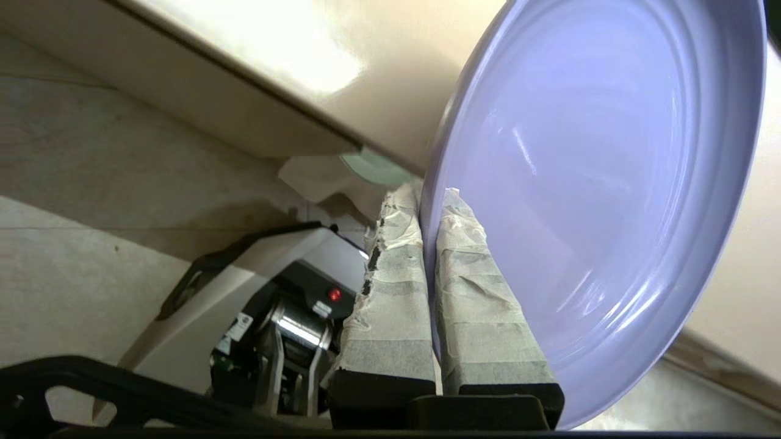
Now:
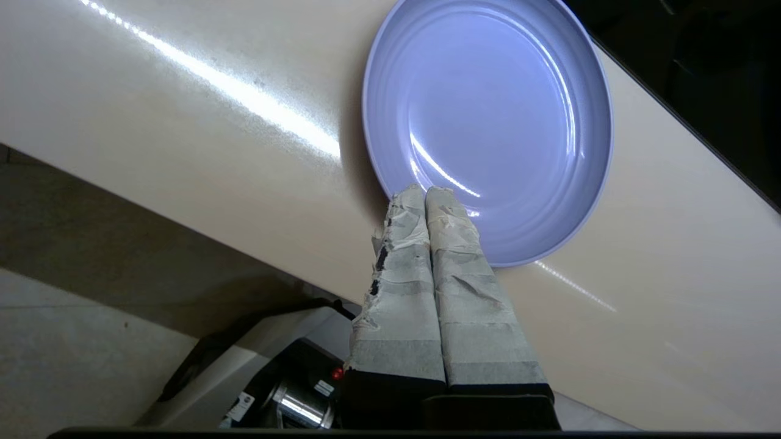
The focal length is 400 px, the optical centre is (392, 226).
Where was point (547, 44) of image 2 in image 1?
out of view
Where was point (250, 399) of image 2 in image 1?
[248, 319]
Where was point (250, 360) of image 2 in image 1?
[247, 280]
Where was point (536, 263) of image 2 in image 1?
hidden
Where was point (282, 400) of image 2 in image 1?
[280, 321]
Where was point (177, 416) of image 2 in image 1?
[174, 335]
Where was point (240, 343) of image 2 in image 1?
[237, 263]
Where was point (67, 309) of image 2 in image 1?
[53, 231]
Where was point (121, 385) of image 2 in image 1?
[116, 308]
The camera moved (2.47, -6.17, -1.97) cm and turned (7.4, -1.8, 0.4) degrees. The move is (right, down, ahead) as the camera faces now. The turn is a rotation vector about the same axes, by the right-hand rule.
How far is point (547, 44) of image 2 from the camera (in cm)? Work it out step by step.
Match in image 1: out of view, so can't triangulate
Estimated depth ≈ 28.9 cm
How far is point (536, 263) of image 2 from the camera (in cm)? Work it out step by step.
Match in image 1: hidden, so can't triangulate
Estimated depth ≈ 30.7 cm
